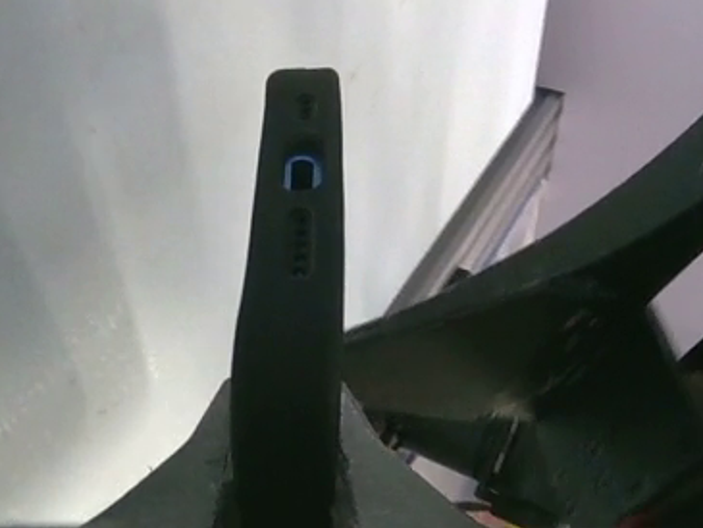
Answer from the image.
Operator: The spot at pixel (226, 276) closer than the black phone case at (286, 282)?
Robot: Nope
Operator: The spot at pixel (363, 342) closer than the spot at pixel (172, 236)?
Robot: Yep
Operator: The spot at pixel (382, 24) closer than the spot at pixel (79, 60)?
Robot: Nope
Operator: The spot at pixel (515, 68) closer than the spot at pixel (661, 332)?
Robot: Nope
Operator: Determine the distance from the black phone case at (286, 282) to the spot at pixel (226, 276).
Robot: Best guess: 17.5 cm.
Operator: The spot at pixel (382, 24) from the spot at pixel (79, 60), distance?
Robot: 16.5 cm or so.
